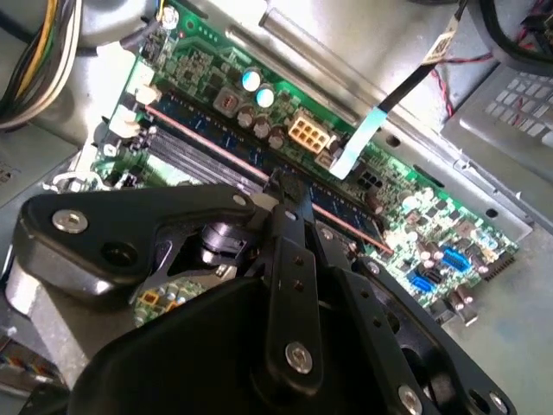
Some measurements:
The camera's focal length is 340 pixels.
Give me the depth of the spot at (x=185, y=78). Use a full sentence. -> The distance between the lens and the spot at (x=185, y=78) is 16.0 cm.
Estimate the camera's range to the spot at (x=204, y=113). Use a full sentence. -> The depth of the spot at (x=204, y=113) is 15.9 cm.
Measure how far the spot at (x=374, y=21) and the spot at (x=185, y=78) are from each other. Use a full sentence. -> From the spot at (x=374, y=21) to the spot at (x=185, y=78) it is 9.5 cm.
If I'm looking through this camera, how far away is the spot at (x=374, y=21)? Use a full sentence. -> The image puts the spot at (x=374, y=21) at a depth of 16.3 cm.
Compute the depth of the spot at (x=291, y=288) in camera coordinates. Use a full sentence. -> The range from the camera to the spot at (x=291, y=288) is 8.0 cm.
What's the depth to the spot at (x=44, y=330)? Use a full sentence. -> Seen from the camera, the spot at (x=44, y=330) lies at a depth of 6.5 cm.
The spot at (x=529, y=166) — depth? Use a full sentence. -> In this image, the depth of the spot at (x=529, y=166) is roughly 12.8 cm.
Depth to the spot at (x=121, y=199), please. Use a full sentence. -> Along the camera's viewing axis, the spot at (x=121, y=199) is 8.4 cm out.
